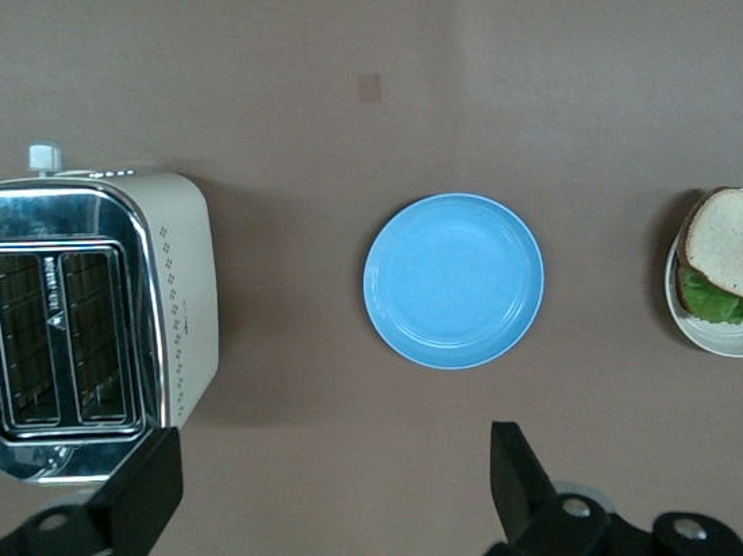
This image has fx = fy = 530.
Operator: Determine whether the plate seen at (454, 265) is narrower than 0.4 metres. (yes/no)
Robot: Yes
